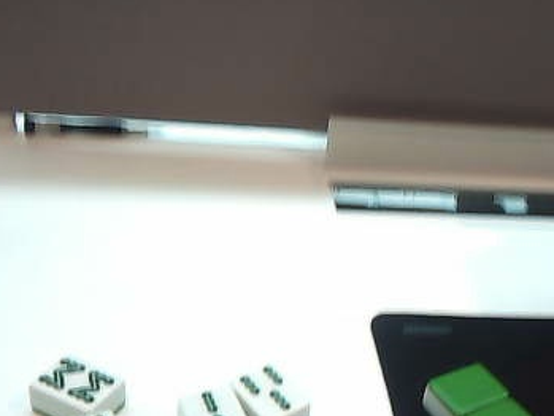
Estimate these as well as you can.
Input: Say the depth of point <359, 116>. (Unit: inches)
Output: About 29.6 inches
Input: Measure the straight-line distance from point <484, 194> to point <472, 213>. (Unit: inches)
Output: About 2.0 inches
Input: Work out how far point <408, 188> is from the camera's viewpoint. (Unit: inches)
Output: About 28.6 inches
